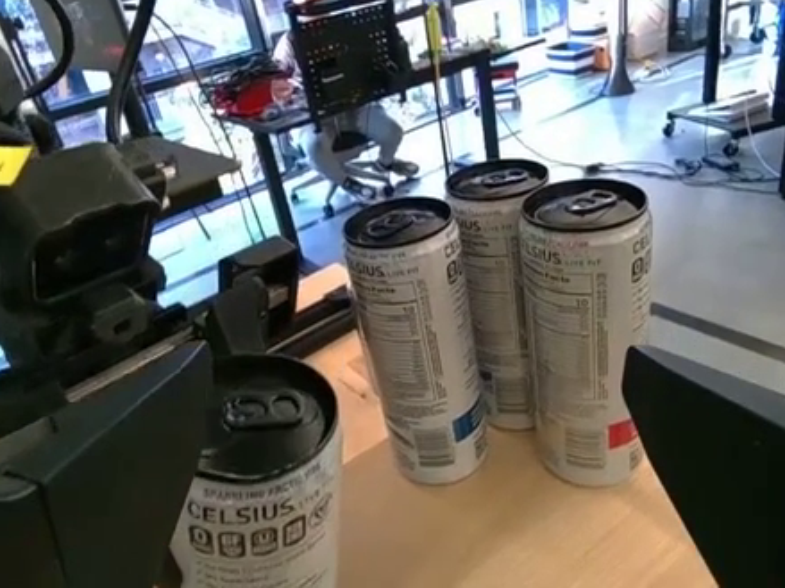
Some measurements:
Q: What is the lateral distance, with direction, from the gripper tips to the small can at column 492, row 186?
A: right by 4.9 centimeters
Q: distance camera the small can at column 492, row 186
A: 30.5 centimeters
